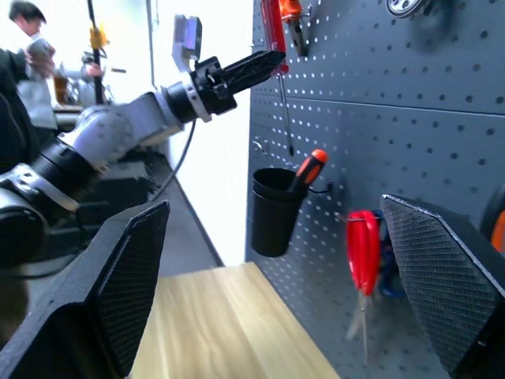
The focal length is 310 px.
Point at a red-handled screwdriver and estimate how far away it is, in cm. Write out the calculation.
Pixel: (309, 170)
Opposite edges: (294, 191), (323, 151)
Size in the image = √((323 - 294)² + (191 - 151)²) = 49 px
Actual size ≈ 6.2 cm
Depth = focal length × actual size / size in the image = 310 × 6.2 / 49 = 39.2 cm
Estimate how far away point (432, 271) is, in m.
0.077
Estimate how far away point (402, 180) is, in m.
0.325
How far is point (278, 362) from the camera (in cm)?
46.7
